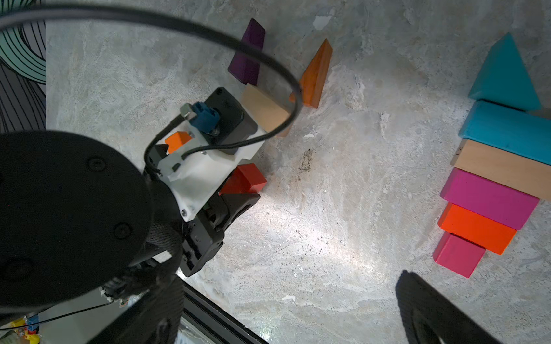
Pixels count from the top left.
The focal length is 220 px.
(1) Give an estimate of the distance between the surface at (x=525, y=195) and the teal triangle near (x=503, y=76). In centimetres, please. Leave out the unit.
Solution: 9.1
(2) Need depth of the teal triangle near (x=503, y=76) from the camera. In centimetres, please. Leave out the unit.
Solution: 16.3
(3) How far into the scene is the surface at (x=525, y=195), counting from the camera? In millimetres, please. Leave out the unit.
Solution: 168
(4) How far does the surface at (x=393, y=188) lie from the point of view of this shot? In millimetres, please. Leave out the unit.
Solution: 220
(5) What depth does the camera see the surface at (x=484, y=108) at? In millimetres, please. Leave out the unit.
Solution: 173
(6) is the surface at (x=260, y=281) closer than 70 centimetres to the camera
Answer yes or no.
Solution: yes
